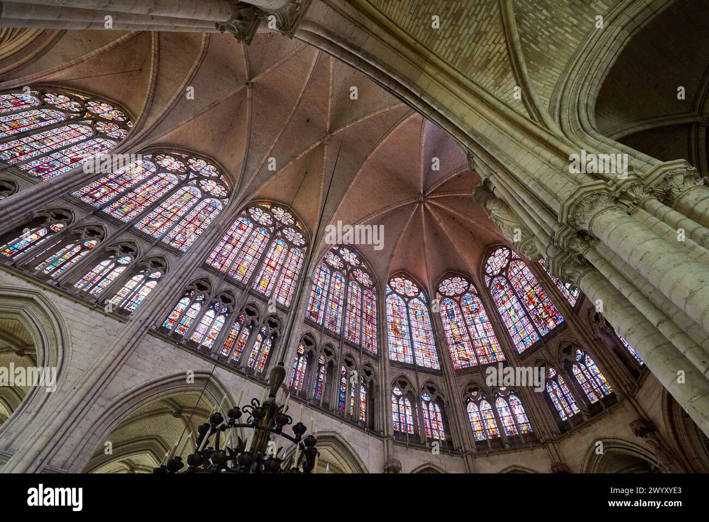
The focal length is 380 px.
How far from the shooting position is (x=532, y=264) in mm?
15211

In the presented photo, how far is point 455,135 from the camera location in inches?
306

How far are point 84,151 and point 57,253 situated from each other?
4.63 m

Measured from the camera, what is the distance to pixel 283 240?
1641cm

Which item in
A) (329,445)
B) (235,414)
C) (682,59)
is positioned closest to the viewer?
(235,414)

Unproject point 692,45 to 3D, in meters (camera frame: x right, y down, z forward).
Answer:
(7.06, -4.49, 7.82)

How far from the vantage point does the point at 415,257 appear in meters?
19.9

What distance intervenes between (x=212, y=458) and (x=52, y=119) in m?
14.7

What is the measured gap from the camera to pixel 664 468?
899 centimetres

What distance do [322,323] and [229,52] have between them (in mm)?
11842

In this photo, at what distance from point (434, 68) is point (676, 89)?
5.49 meters

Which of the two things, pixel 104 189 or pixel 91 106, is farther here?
pixel 91 106

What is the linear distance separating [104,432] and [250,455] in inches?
223

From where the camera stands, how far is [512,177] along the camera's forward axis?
21.0ft

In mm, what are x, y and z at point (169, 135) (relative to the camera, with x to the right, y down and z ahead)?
(-7552, -5127, 15297)

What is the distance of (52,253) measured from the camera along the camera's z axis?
31.5 ft

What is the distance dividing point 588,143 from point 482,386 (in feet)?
36.0

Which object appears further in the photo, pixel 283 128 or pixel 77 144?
pixel 283 128

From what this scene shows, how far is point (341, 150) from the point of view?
58.4 ft

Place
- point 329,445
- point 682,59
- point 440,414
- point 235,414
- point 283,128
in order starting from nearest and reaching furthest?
point 235,414 < point 682,59 < point 329,445 < point 440,414 < point 283,128

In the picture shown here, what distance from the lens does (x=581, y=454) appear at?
1098 centimetres

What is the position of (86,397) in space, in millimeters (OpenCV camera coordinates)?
(-5307, 2705, 7426)

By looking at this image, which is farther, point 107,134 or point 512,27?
point 107,134
